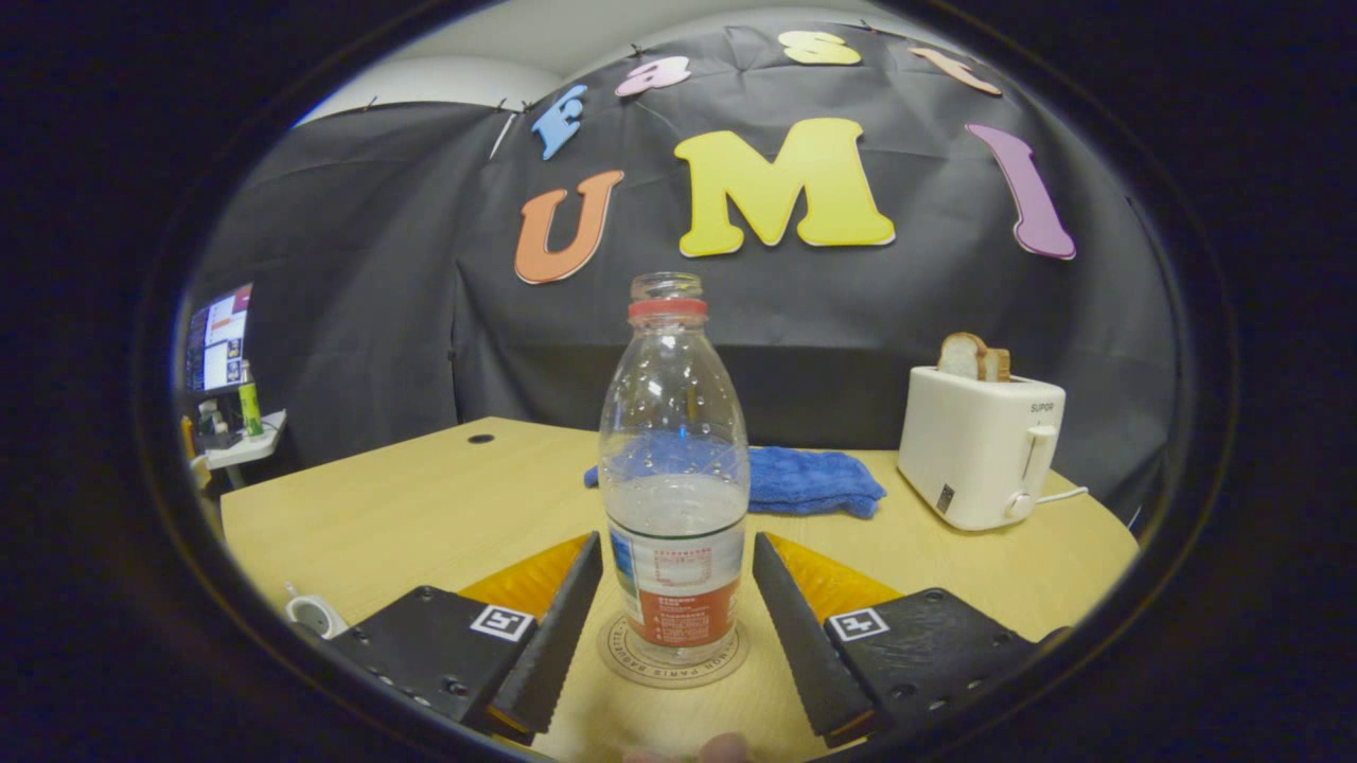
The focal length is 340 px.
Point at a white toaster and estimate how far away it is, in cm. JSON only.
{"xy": [958, 443], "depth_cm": 23.5}
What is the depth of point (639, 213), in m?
0.55
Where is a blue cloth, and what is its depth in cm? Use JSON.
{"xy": [803, 483], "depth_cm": 33.9}
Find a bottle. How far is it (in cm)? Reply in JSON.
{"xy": [671, 427], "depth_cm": 10.7}
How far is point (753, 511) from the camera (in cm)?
32.4
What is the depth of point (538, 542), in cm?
26.4
